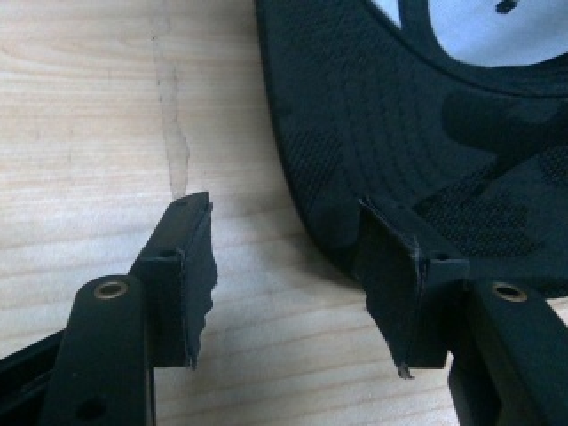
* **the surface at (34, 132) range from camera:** 144 mm
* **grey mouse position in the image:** can't see any grey mouse
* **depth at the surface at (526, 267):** 138 mm
